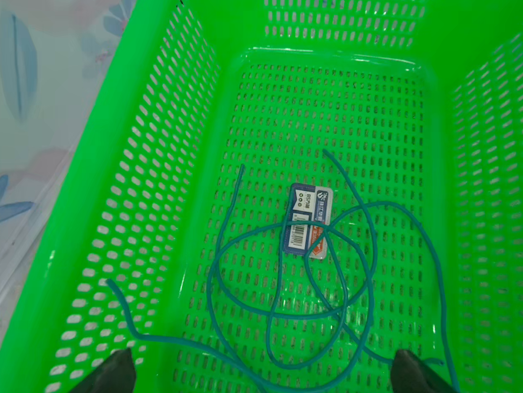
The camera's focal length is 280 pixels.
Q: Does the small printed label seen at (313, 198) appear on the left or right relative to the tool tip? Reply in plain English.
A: Right for the small printed label seen at (313, 198).
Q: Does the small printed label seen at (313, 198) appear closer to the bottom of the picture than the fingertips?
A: No.
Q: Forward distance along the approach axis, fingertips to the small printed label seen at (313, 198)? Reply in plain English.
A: 0.14m from the fingertips.
